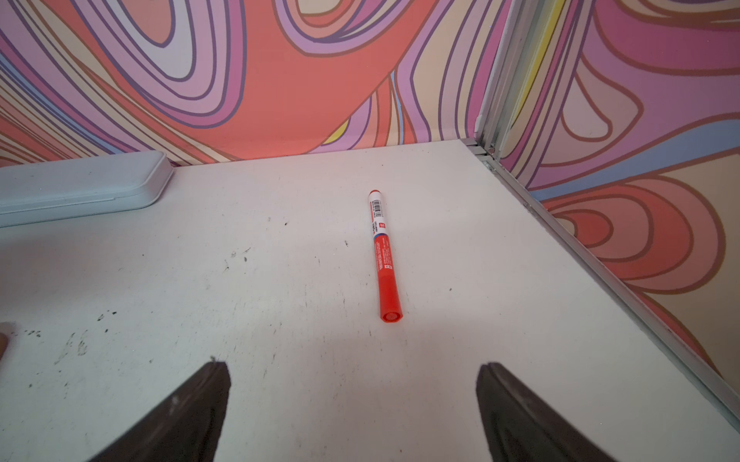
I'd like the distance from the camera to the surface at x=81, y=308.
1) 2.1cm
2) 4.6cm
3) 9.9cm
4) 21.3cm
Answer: 4)
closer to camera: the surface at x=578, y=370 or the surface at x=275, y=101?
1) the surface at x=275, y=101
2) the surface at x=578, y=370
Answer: 2)
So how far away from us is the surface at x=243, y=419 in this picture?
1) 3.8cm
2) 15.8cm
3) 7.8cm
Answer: 2)
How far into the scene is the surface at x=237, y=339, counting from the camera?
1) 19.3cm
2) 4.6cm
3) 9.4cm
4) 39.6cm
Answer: 1)
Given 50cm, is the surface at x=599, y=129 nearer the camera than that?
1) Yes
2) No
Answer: 1)
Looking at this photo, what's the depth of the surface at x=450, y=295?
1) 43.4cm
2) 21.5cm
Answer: 2)
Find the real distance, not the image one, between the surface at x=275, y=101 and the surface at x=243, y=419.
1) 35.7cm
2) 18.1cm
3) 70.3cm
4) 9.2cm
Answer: 1)
